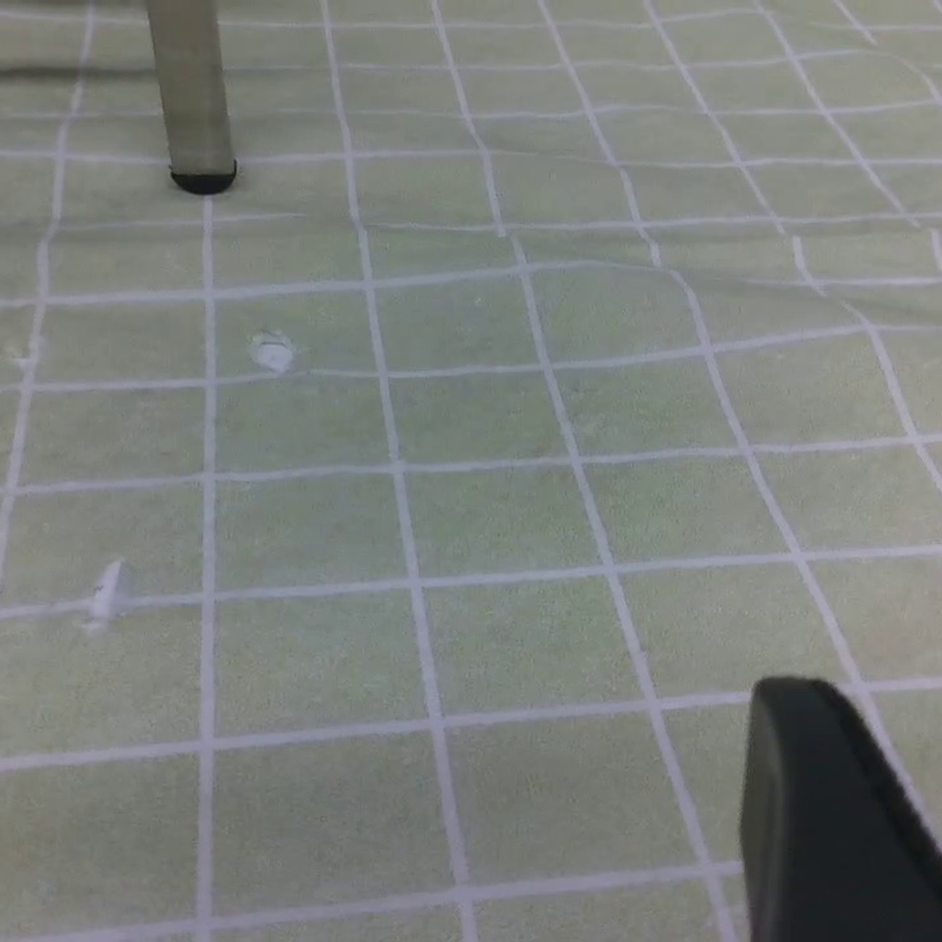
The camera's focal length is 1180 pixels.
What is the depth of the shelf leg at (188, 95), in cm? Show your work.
Real size ≈ 2.0 cm
Opposite edges: (161, 99), (225, 90)
Size in the image = √((225 - 161)² + (99 - 90)²) = 65 px
Depth = focal length × real size / size in the image = 1180 × 2.0 / 65 = 36.3 cm
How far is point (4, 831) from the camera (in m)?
0.229
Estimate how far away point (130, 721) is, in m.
0.248
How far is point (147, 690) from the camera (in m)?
0.254
